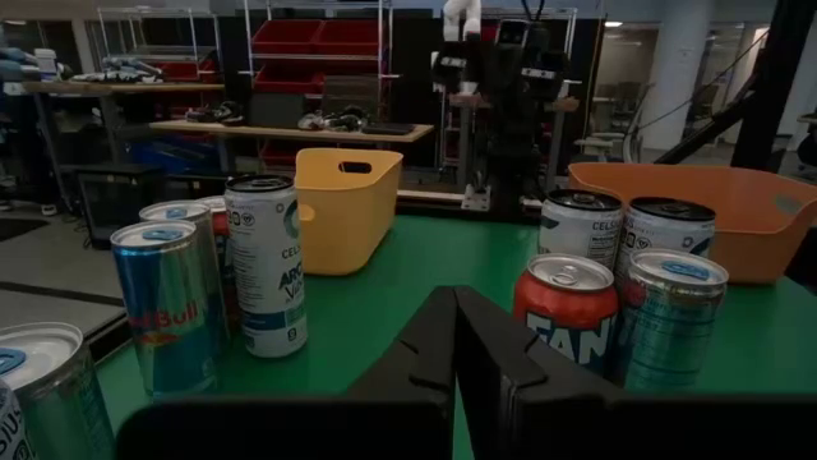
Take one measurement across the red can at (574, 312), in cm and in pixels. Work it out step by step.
Actual size: about 6.2 cm
Edges: (515, 302), (616, 319)
Size in the image = sqrt((616 - 515)^2 + (319 - 302)^2) = 102 px
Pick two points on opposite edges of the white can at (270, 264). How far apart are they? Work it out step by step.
Actual size: about 5.5 cm
Edges: (233, 269), (302, 261)
Size in the image = sqrt((302 - 233)^2 + (269 - 261)^2) = 69 px
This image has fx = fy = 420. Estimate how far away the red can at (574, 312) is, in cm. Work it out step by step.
Depth = focal length * actual size / size in the image = 420 * 6.2 / 102 = 25.5 cm
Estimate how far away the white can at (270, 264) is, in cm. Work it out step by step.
Depth = focal length * actual size / size in the image = 420 * 5.5 / 69 = 33.5 cm
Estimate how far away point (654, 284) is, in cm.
24.2
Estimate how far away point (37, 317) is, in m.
1.917
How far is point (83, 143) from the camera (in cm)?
329.0
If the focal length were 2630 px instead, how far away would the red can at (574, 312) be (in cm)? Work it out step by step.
Depth = focal length * actual size / size in the image = 2630 * 6.2 / 102 = 159.9 cm
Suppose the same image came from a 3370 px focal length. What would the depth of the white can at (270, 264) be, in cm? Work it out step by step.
Depth = focal length * actual size / size in the image = 3370 * 5.5 / 69 = 268.6 cm
